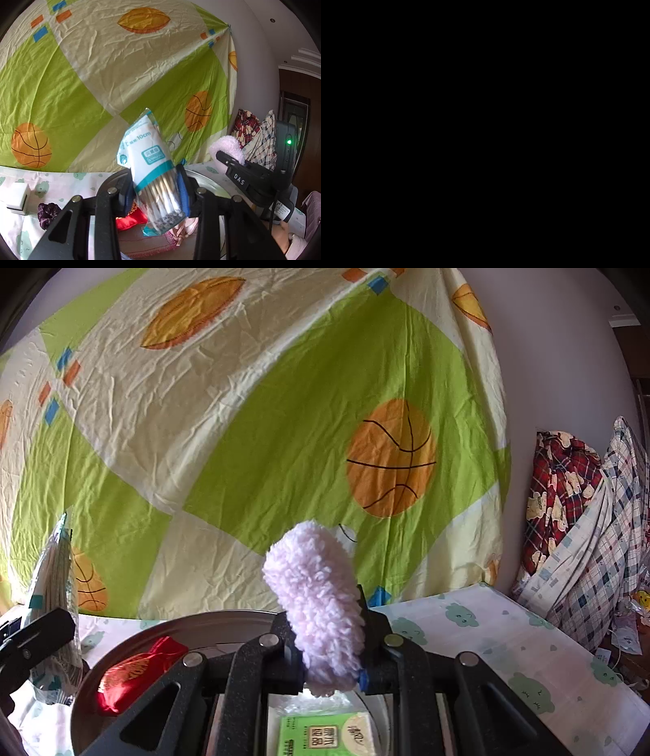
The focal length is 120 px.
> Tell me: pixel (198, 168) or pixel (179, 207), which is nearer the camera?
Pixel (179, 207)
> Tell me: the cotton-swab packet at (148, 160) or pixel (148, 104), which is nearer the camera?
The cotton-swab packet at (148, 160)
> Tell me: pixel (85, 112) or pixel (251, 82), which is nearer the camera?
Pixel (85, 112)
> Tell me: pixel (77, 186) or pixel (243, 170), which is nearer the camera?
Pixel (243, 170)
